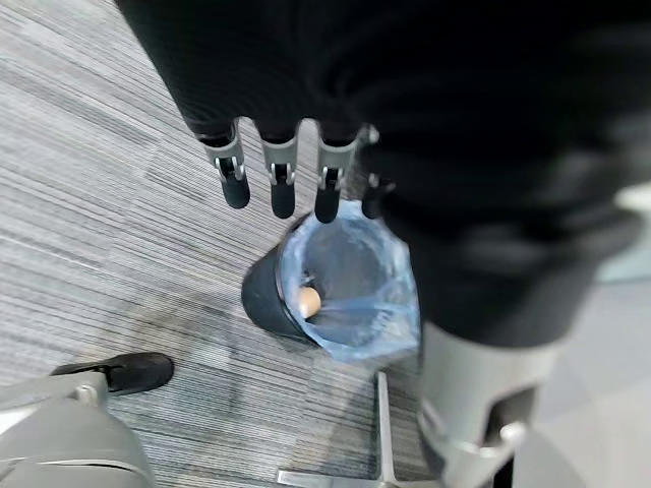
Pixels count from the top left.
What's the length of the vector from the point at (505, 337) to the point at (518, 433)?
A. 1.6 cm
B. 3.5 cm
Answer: B. 3.5 cm
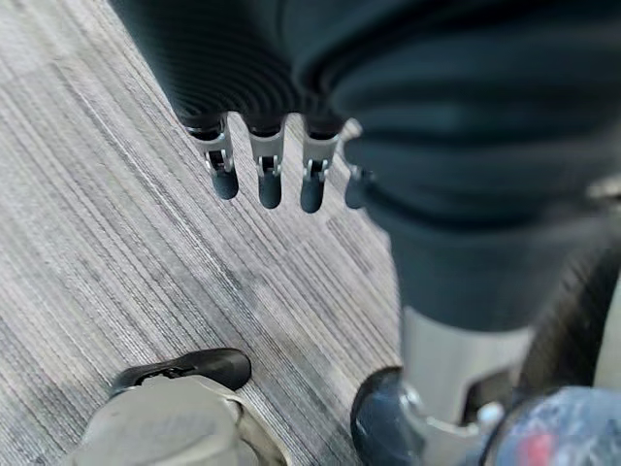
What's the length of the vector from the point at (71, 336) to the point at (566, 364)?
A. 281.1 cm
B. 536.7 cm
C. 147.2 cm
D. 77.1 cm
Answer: D. 77.1 cm
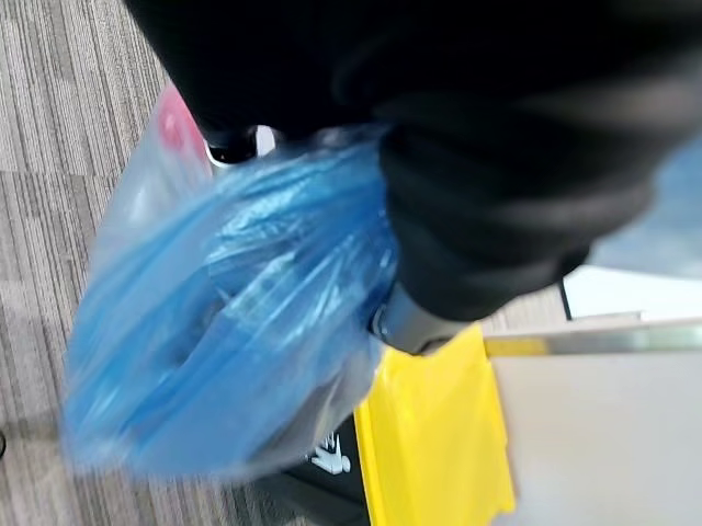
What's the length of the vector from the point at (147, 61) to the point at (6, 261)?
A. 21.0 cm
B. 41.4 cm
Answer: B. 41.4 cm
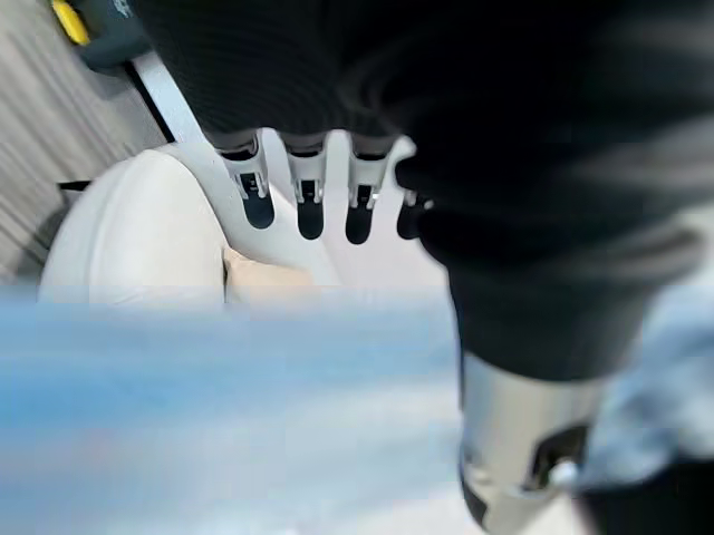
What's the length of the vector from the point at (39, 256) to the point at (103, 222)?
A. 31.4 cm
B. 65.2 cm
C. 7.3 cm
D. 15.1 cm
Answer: A. 31.4 cm
